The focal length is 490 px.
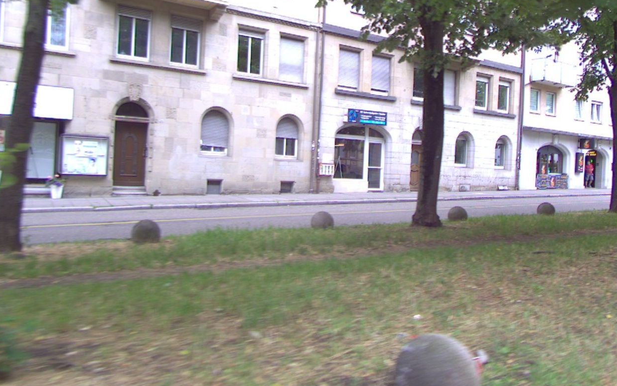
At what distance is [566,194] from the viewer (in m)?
22.5

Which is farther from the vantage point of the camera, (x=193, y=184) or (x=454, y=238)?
(x=193, y=184)

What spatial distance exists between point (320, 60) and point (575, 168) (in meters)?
19.9

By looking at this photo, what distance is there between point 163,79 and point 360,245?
1227 centimetres

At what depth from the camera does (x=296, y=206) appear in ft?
49.3

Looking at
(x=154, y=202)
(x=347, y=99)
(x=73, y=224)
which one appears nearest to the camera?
(x=73, y=224)

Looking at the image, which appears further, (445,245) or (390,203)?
(390,203)

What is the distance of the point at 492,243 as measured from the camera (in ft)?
24.1

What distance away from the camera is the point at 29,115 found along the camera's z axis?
53.9 ft

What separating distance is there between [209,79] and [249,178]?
3.93m

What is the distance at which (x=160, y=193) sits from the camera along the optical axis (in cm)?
1716

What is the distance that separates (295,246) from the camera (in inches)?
287

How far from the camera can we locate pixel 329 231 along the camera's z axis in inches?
331

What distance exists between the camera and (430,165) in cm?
1002

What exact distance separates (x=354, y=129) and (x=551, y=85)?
1285cm

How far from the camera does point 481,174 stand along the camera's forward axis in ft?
86.3

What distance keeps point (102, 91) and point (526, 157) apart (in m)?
22.9

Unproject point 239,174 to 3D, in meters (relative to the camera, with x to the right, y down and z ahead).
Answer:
(-2.68, -0.69, 19.15)

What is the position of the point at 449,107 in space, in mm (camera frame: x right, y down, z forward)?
(7252, -4232, 24749)

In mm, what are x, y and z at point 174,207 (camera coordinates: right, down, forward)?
(-3968, 398, 14593)

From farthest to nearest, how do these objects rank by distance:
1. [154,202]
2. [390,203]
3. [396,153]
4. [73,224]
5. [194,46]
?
[396,153] > [194,46] > [390,203] > [154,202] > [73,224]

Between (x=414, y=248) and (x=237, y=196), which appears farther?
(x=237, y=196)

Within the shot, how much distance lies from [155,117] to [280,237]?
1129 centimetres
